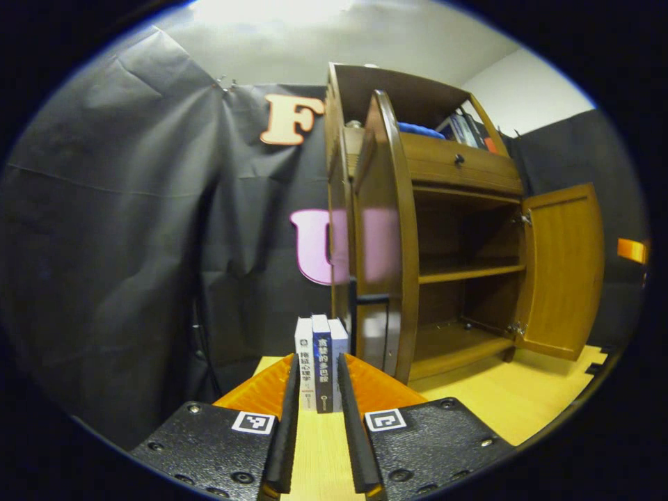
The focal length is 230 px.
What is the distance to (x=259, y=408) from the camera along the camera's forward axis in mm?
68

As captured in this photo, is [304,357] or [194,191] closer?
[304,357]

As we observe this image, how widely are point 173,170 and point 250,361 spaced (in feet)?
2.39

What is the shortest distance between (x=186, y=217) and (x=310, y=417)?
0.64 meters

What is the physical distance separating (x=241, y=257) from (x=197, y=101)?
0.66 m

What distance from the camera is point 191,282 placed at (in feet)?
1.60

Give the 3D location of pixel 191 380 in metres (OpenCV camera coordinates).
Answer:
(-0.423, 0.453, 0.460)

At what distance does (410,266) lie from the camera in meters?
0.15

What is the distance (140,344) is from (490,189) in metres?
0.91

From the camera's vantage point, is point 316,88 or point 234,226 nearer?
point 234,226

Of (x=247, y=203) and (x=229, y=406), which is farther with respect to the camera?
(x=247, y=203)

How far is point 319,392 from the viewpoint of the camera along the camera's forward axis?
1.359 feet

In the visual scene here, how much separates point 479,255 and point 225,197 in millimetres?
895

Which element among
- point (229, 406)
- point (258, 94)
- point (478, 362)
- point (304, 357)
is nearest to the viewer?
point (229, 406)

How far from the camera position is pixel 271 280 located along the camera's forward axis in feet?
2.39

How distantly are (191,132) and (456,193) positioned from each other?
740 mm

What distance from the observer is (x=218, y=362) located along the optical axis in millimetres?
554

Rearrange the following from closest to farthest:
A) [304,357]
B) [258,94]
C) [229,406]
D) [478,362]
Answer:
[229,406] < [304,357] < [478,362] < [258,94]

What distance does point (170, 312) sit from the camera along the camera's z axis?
0.39 metres

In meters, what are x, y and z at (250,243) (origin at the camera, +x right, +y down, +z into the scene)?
(-0.268, -0.028, 0.683)

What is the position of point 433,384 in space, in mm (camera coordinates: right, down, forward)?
(307, 447, 501)

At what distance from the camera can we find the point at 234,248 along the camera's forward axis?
635mm

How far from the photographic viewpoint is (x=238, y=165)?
2.221 ft
